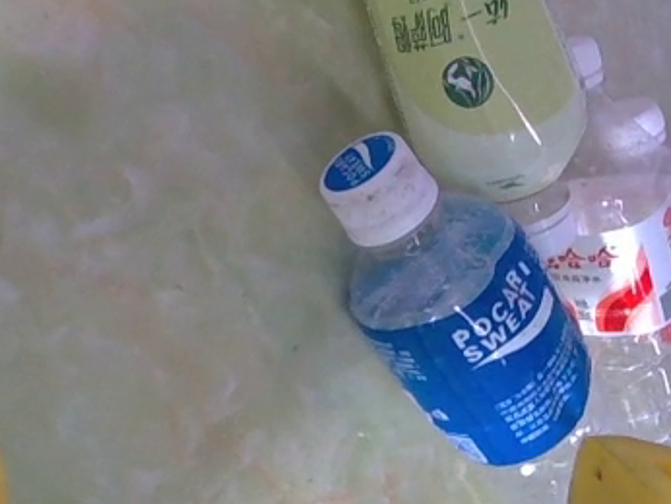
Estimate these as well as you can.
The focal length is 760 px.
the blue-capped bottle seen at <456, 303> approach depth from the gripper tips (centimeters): 11
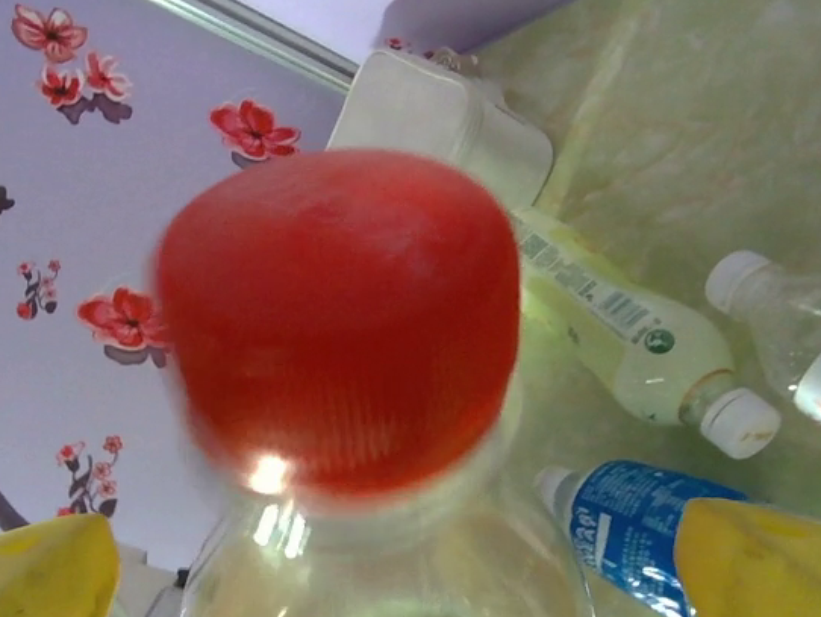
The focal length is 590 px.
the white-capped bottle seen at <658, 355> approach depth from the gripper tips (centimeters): 18
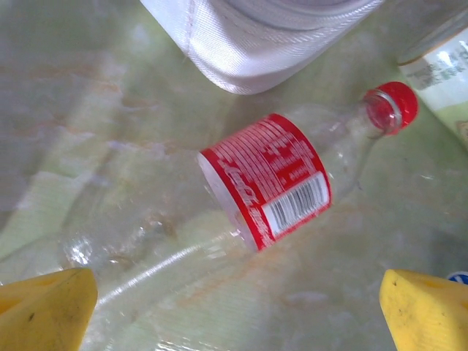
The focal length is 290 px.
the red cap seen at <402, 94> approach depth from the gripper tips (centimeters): 10
